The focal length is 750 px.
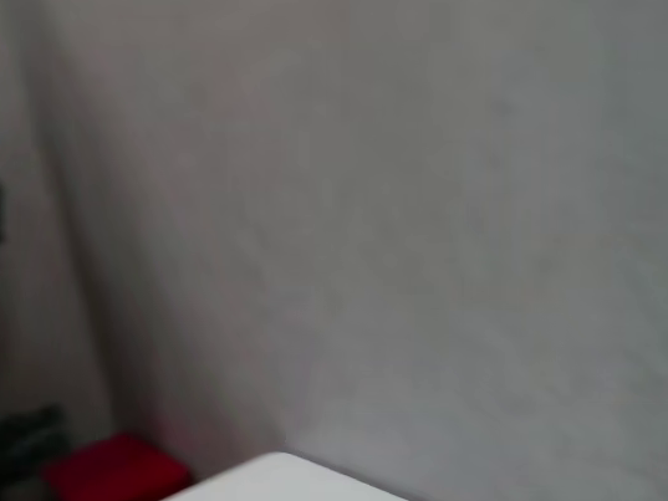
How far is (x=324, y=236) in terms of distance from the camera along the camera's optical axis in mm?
801

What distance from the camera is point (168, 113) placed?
1.017 metres

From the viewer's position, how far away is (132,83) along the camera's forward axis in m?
1.082

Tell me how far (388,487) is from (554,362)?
12.60 inches

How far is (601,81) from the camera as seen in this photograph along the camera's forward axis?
19.58 inches

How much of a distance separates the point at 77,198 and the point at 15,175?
0.681 feet

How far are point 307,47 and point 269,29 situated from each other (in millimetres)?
69

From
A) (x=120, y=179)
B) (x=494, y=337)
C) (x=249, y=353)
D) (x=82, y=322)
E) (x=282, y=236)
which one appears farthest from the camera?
(x=82, y=322)

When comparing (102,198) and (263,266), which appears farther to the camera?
(102,198)

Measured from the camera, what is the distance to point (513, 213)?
583mm

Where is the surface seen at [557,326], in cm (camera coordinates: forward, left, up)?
(57.4, -17.2, -5.8)

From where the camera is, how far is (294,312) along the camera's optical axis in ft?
2.931

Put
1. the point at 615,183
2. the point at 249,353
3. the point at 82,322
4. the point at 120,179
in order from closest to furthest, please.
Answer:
the point at 615,183
the point at 249,353
the point at 120,179
the point at 82,322

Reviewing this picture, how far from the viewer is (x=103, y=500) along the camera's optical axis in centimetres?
132.9

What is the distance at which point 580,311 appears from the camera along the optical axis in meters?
0.555

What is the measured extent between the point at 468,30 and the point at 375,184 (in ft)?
0.593

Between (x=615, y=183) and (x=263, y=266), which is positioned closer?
(x=615, y=183)

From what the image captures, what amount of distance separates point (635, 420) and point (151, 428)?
1081mm

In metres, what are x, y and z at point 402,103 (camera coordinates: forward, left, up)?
(0.652, -0.059, 0.127)

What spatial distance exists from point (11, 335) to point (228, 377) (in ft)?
2.244

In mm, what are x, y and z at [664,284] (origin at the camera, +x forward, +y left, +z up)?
(494, -219, -22)

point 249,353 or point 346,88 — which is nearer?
point 346,88

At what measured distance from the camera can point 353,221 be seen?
2.464 ft
